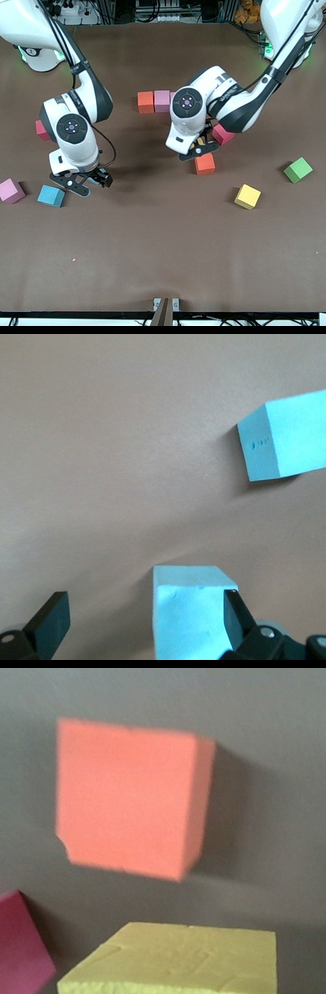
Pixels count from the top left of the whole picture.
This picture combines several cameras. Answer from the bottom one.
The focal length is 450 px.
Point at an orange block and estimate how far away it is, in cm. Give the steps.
Pixel: (132, 800)
Endpoints: (121, 871), (138, 728)
Apparent span = sqrt((138 - 121)^2 + (871 - 728)^2) = 144 px
Physical span ≈ 6.1 cm
Depth = focal length * physical span / apparent span = 450 * 6.1 / 144 = 19.1 cm
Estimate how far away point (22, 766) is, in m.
0.256
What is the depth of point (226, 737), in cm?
23.4
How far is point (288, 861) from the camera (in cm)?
24.9
